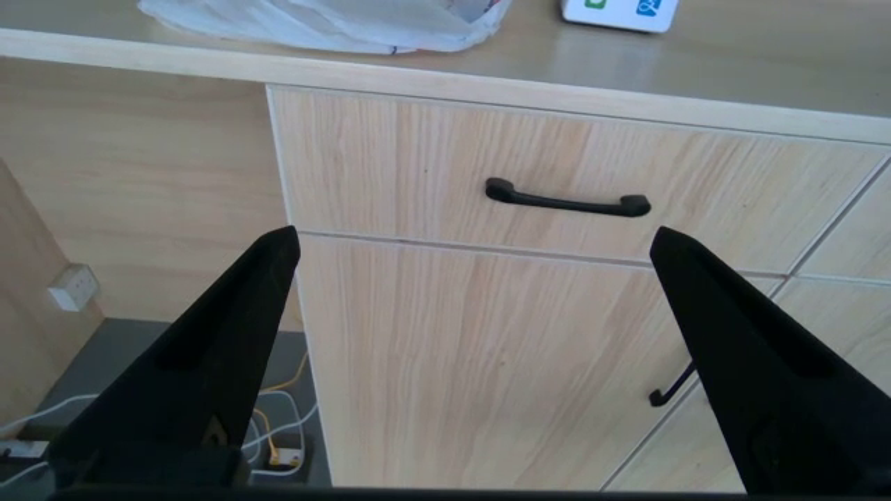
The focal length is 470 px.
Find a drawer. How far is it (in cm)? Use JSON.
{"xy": [391, 160], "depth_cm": 34.5}
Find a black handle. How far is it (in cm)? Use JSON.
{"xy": [632, 208], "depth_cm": 35.4}
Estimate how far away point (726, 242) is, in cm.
39.2
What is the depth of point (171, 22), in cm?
31.1
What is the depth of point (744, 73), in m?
0.360
